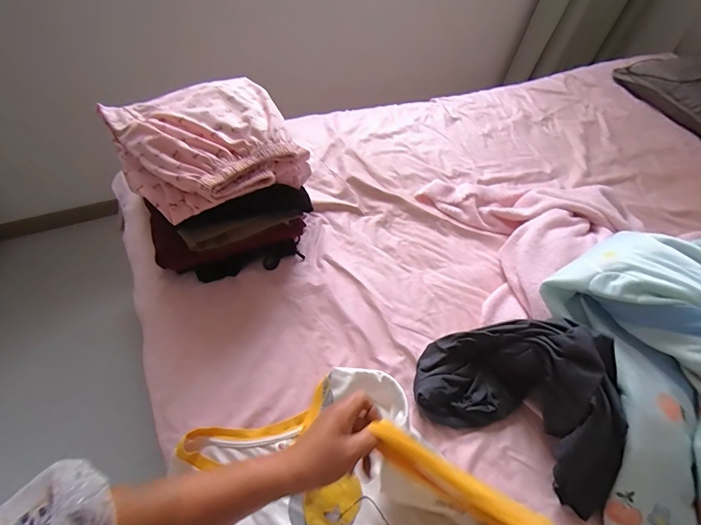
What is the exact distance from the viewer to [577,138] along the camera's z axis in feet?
3.487

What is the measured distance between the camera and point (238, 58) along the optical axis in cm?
113.5

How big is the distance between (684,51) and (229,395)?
199.6 centimetres

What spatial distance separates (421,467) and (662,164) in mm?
1088

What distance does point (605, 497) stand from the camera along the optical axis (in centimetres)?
48.3

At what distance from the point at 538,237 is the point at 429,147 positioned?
0.369 metres

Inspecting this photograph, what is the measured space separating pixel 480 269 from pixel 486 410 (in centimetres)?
27.8

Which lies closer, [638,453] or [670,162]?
[638,453]

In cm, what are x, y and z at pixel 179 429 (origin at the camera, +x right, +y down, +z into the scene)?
(-24.0, 23.4, 52.3)

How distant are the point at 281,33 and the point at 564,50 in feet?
3.743

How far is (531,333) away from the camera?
1.777 feet

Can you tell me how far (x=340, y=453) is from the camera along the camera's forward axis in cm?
38.7

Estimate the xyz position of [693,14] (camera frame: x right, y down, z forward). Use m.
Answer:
(1.220, -0.886, 1.494)

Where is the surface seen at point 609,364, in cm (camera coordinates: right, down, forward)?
(32.1, 12.7, 50.2)

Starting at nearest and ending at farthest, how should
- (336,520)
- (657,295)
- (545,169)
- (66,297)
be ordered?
(336,520), (657,295), (545,169), (66,297)

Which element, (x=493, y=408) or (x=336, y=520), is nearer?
(x=336, y=520)

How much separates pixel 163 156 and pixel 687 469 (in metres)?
0.777

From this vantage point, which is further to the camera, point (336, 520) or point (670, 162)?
point (670, 162)

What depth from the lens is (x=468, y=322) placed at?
0.665 m

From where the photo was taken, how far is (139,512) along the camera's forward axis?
0.325 meters

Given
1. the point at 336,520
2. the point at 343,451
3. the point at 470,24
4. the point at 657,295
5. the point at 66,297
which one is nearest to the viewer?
the point at 343,451

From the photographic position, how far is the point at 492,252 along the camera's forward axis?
76.0cm

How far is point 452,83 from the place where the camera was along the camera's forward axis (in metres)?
1.825
